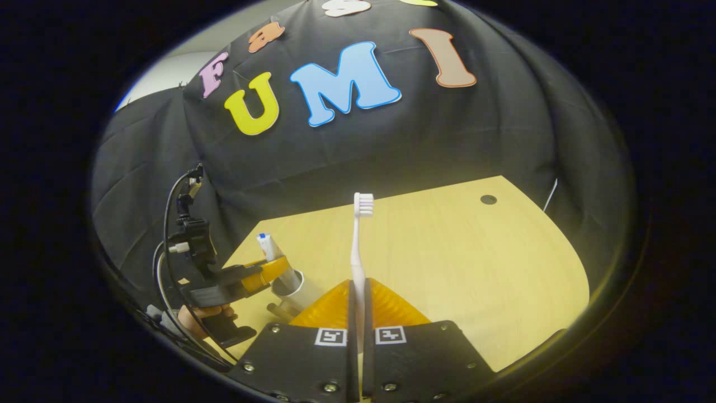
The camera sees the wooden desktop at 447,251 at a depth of 35.9cm.
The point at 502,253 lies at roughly 28.4cm from the camera.
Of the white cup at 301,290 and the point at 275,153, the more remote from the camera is the point at 275,153.
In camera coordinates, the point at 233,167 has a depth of 80.6cm.
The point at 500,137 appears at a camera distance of 44.8cm.
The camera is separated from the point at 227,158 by 78.1cm.
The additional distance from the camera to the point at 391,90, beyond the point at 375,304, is 36.6cm.
